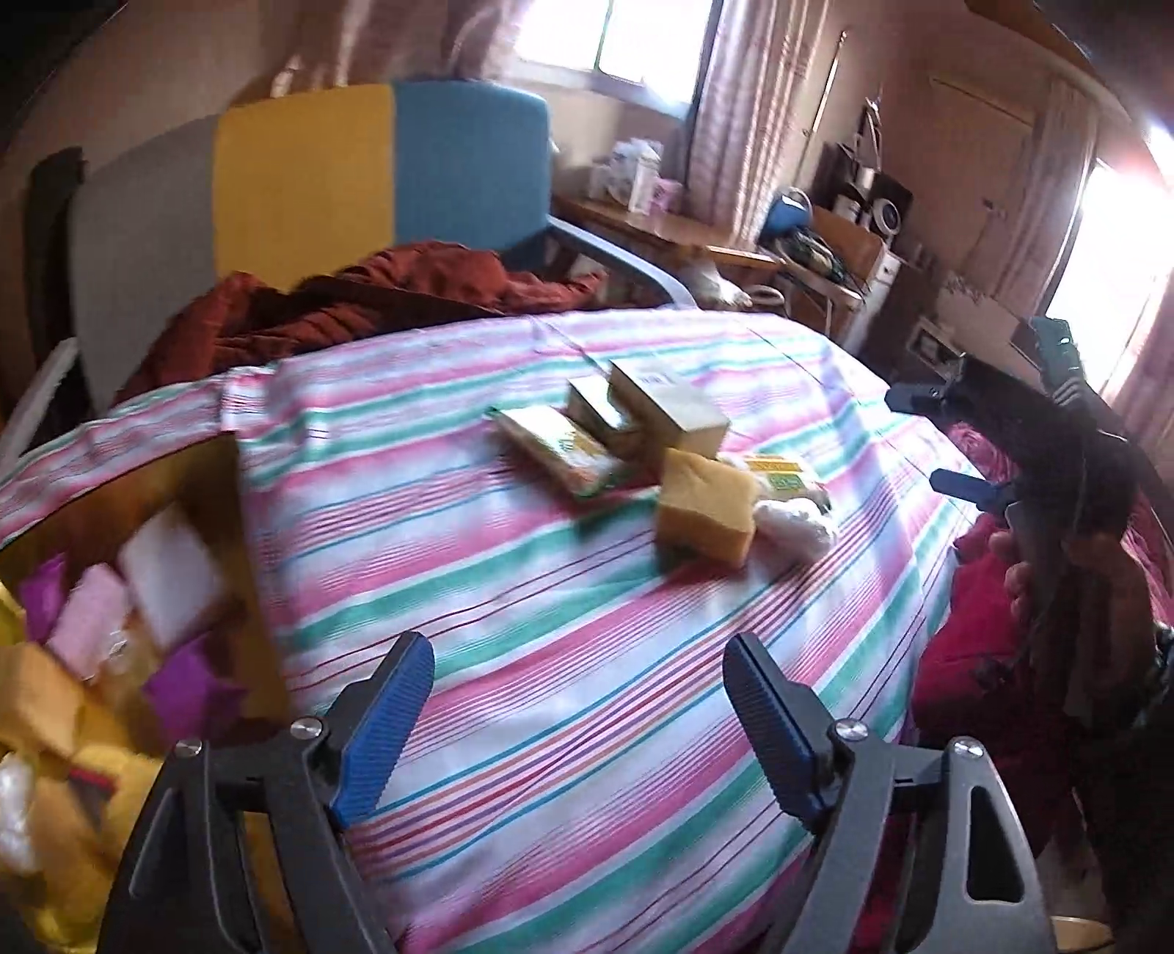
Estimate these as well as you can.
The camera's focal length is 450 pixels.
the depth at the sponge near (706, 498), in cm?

Around 27.9 cm.

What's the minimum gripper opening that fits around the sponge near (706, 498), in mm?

That'd be about 64 mm.

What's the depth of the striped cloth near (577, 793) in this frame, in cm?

Approximately 17.6 cm.

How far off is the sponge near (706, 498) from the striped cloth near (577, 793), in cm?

Close to 18.9 cm.

